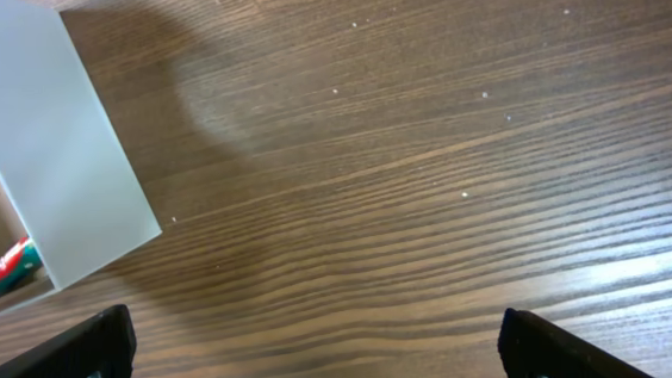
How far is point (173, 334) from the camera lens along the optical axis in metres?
0.325

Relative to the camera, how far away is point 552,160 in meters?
0.259

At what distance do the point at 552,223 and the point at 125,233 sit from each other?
30.4 cm

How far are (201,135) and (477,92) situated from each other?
0.648 ft

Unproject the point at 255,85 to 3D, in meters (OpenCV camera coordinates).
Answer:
(-0.058, -0.074, 0.274)

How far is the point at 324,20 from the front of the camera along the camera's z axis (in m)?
0.259

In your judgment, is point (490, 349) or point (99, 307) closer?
point (490, 349)

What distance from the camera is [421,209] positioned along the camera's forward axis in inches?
10.90

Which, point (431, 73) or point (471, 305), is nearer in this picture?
point (431, 73)

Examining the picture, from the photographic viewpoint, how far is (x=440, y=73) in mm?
257

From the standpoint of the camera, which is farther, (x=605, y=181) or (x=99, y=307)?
(x=99, y=307)

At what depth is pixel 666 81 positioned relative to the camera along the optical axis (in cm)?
24.1

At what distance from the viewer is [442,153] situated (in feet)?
0.877

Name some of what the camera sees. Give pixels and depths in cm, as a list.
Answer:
- box wall [57, 138]: 24.8 cm

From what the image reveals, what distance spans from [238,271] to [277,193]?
0.072 metres

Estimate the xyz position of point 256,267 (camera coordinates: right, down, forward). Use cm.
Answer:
(-6.2, 6.2, 30.2)

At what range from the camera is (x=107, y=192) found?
0.906 feet

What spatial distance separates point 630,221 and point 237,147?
0.276 m
